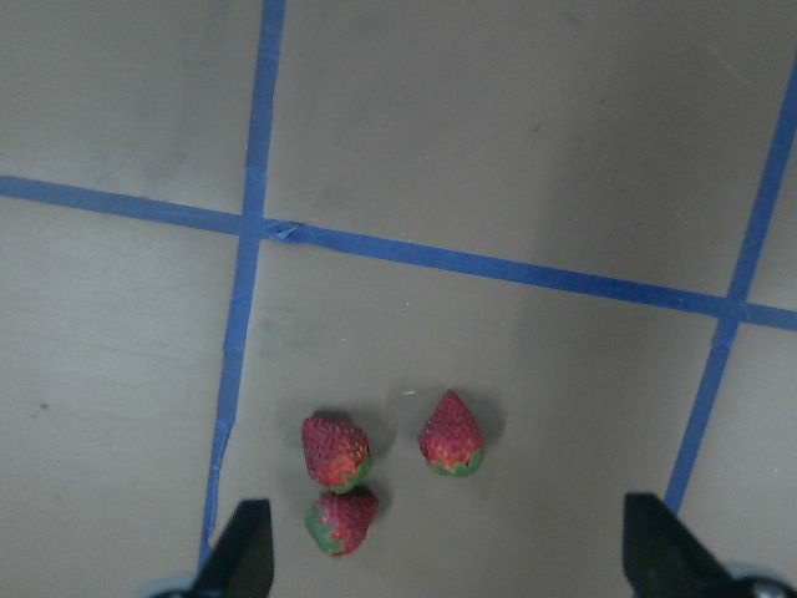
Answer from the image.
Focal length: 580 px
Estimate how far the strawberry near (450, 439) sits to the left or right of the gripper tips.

Laterally, the strawberry near (450, 439) lies away from the gripper tips by 1.0 centimeters right.

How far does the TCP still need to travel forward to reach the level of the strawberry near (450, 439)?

Along the gripper's pointing direction, the strawberry near (450, 439) lies ahead of the fingertips by 10.8 centimeters.

